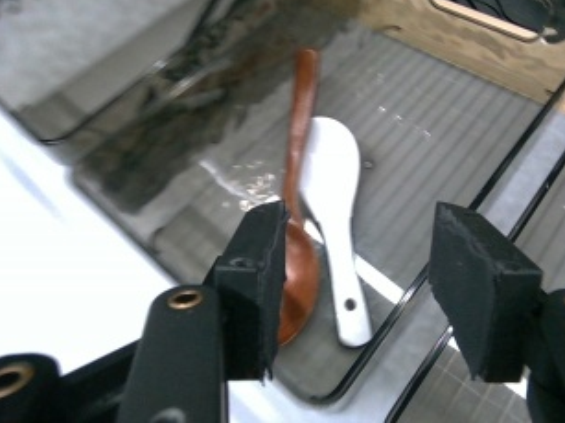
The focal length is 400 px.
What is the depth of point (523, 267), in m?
0.070
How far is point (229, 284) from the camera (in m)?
0.071
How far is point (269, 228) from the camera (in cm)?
8.6
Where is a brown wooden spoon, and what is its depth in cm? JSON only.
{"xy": [302, 271], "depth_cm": 20.3}
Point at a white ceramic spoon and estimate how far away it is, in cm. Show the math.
Pixel: (332, 157)
Opposite edges: (326, 117), (341, 341)
Apparent size = sqrt((341 - 326)^2 + (341 - 117)^2) = 225 px
Actual size ≈ 13.1 cm
Distance from the camera = focal length * actual size / apparent size = 400 * 13.1 / 225 = 23.3 cm
